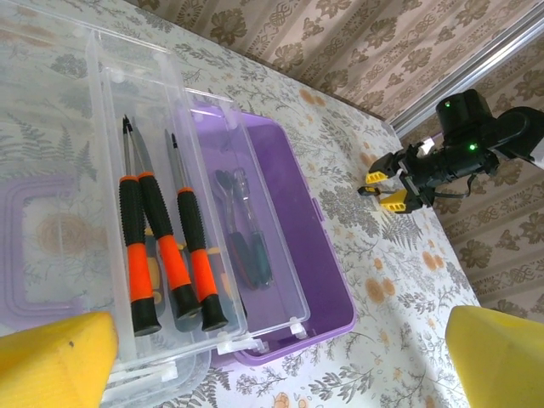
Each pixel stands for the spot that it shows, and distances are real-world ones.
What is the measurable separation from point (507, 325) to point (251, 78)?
1.884 ft

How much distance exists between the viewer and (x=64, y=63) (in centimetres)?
36.3

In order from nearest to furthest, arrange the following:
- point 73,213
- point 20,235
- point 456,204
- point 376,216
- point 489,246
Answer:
point 20,235 < point 73,213 < point 376,216 < point 489,246 < point 456,204

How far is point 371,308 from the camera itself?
47.2 centimetres

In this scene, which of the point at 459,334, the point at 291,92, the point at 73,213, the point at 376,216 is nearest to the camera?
the point at 459,334

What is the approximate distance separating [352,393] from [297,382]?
0.081 meters

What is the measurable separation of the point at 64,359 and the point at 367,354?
416 millimetres

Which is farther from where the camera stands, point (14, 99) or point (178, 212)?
point (14, 99)

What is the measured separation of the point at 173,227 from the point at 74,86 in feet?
0.827

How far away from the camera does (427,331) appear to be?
0.527m

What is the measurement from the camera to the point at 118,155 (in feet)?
0.691

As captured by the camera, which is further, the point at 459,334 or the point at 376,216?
the point at 376,216

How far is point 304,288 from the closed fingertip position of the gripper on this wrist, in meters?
0.293

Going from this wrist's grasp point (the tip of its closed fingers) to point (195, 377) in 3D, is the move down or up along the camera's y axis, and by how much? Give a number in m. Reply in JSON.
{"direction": "down", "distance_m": 0.111}

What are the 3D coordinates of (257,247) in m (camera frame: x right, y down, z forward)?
(-0.020, 0.048, 0.371)

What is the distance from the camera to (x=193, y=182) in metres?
0.233

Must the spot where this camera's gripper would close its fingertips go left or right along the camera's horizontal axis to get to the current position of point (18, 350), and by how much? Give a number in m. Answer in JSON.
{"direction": "left", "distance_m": 0.058}

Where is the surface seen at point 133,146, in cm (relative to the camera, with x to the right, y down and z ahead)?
(-9.6, -3.9, 22.2)

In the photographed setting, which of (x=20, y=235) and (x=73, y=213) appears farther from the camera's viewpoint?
(x=73, y=213)

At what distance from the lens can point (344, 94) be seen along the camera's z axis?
2.630 feet

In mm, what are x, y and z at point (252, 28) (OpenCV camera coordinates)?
(-42, -320, 598)

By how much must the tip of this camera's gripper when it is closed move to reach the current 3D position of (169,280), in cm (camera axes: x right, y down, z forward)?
(-6.3, 1.0, 9.8)

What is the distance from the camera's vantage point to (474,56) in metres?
0.782

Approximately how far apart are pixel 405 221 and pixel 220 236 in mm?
543

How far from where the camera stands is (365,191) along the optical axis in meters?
0.608

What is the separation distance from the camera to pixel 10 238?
0.831ft

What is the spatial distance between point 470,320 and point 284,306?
0.202 m
